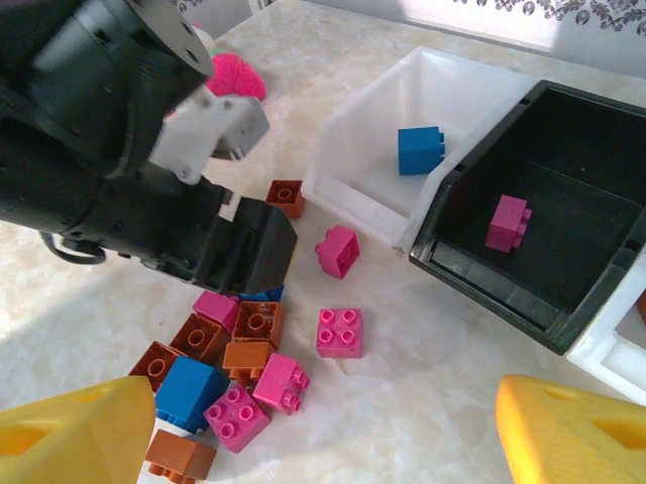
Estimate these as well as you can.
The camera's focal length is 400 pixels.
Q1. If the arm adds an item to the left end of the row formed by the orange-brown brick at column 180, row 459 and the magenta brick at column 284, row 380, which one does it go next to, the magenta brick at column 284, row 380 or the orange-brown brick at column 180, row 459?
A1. the orange-brown brick

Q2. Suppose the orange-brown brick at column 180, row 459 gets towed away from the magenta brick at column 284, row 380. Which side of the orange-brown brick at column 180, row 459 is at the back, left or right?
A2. right

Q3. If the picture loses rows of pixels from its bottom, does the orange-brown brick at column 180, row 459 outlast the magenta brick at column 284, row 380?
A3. no

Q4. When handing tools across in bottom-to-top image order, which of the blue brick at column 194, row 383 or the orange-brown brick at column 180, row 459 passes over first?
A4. the orange-brown brick

